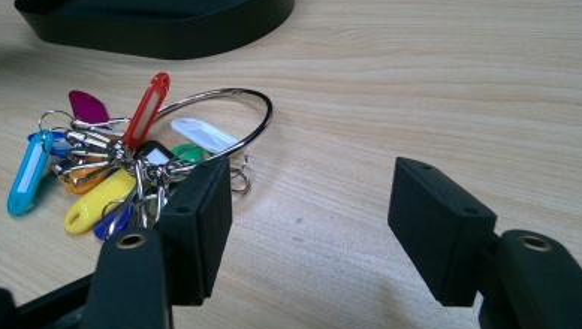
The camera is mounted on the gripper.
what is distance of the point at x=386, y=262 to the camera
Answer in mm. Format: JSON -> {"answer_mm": 122}
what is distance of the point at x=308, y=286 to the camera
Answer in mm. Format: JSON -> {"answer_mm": 120}
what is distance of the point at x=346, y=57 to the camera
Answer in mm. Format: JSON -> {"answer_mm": 218}
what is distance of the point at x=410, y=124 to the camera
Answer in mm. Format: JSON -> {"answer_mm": 169}
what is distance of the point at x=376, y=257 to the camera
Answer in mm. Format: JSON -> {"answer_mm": 124}
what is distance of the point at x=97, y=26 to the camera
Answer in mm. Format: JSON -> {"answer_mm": 257}
